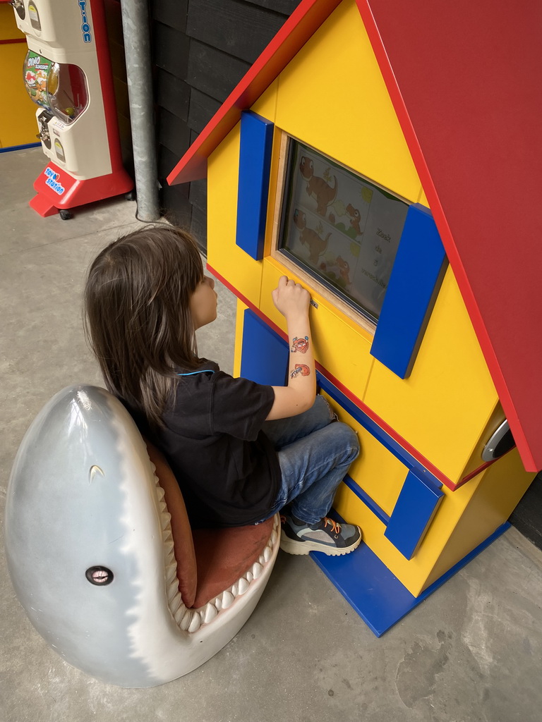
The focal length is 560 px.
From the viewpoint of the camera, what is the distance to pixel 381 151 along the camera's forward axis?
0.81 m

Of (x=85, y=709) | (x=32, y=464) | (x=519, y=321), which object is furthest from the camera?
(x=85, y=709)

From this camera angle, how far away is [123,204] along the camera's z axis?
114 inches

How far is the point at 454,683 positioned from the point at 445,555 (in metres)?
0.27

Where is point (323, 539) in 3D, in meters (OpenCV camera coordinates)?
(0.13, 0.44, 1.39)

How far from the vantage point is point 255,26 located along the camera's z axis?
1697 millimetres

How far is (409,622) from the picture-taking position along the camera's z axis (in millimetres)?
1337

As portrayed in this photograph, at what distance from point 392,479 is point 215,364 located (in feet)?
1.51

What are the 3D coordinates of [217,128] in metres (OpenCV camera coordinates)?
(-0.11, -0.46, 1.10)

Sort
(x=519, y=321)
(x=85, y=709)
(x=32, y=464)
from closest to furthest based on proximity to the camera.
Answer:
(x=519, y=321)
(x=32, y=464)
(x=85, y=709)

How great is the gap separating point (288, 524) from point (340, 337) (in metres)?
0.59

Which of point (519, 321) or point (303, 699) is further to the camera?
point (303, 699)

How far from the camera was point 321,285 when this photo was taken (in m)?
1.11

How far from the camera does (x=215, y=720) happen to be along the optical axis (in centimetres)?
115

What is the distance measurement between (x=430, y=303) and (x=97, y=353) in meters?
0.60

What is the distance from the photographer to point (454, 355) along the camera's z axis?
85 centimetres

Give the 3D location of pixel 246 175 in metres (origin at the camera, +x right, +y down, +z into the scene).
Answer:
(-0.05, -0.36, 1.09)

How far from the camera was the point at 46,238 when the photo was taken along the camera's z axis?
8.49 feet

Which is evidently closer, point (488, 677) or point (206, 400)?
point (206, 400)

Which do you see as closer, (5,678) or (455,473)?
(455,473)

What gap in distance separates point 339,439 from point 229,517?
29cm

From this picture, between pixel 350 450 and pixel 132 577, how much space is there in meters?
0.54

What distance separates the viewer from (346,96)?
826 mm
